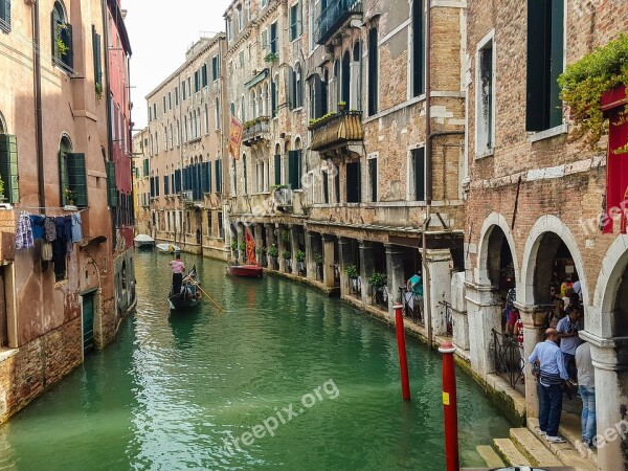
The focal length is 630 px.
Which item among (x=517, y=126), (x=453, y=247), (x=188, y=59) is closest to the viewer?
(x=517, y=126)

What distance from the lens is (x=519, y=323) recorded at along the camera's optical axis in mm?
11026

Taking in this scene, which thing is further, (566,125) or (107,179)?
(107,179)

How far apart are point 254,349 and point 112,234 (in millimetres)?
5013

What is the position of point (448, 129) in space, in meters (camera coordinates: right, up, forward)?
(3.03, 2.40, 14.19)

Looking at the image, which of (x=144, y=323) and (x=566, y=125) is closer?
(x=566, y=125)

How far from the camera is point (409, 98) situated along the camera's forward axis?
15306mm

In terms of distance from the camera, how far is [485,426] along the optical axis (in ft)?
30.8

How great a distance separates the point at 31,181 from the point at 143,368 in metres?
4.90

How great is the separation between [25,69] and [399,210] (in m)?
9.01

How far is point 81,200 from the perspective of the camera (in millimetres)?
12664

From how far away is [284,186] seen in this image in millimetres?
27204

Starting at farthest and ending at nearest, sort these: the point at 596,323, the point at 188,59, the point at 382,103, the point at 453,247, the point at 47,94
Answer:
1. the point at 188,59
2. the point at 382,103
3. the point at 453,247
4. the point at 47,94
5. the point at 596,323

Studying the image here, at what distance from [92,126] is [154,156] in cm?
3983

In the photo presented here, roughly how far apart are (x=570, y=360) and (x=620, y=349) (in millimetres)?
2354

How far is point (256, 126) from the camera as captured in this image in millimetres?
30294

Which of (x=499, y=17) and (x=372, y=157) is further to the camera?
(x=372, y=157)

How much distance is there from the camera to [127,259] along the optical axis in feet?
68.1

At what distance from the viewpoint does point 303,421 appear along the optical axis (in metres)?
10.2

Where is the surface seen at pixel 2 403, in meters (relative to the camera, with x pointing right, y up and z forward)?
(-4.80, -2.59, 9.60)

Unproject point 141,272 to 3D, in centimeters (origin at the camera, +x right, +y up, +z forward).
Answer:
(-898, -194, 3257)

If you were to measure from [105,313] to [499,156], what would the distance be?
33.0 feet

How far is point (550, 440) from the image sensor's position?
780 cm
